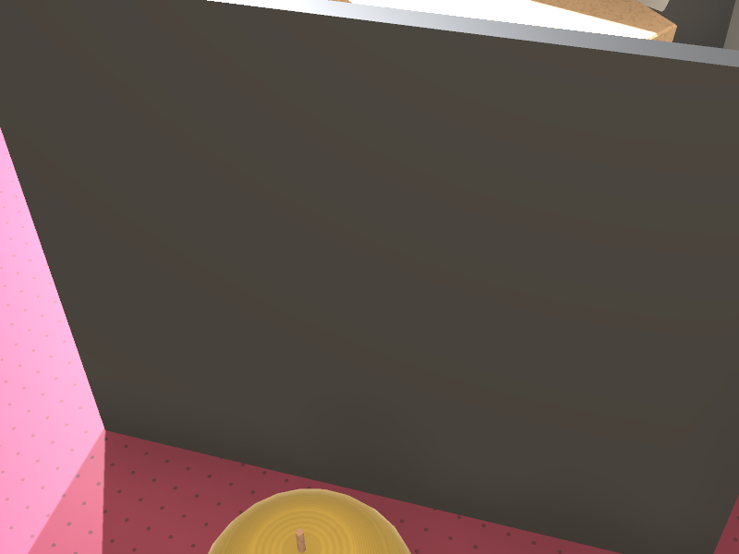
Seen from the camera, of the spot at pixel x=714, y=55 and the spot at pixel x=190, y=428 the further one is the spot at pixel x=190, y=428.
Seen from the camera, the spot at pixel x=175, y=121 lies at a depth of 29.5cm.
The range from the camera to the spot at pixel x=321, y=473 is 40.5cm.
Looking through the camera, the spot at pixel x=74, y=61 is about 29.1cm away.
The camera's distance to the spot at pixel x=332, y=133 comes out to 28.1cm.
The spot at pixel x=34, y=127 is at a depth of 31.5cm.
